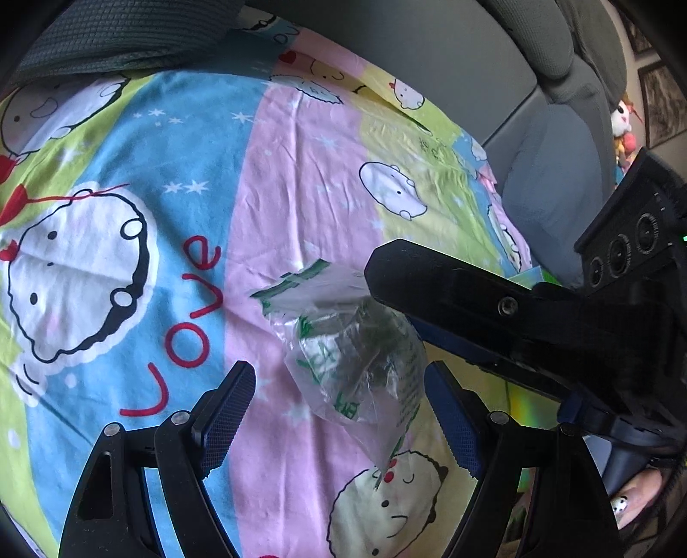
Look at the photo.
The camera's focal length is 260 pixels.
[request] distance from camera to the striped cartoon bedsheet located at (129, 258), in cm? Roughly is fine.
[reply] Approx. 10 cm.
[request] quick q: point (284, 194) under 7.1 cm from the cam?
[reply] No.
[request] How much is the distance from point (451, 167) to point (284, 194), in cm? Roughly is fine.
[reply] Approx. 33 cm.
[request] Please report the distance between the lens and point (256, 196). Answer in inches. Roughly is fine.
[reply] Approx. 6 in.
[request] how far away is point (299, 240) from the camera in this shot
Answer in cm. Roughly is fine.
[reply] Approx. 17 cm.
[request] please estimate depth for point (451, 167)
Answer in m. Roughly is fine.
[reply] Approx. 0.37 m.
